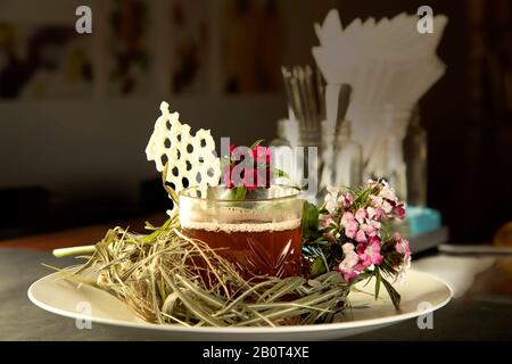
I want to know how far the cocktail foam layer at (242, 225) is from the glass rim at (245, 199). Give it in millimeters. About 25mm, straight-line.
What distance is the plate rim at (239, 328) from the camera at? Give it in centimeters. Roughly 89.3cm from the viewpoint.
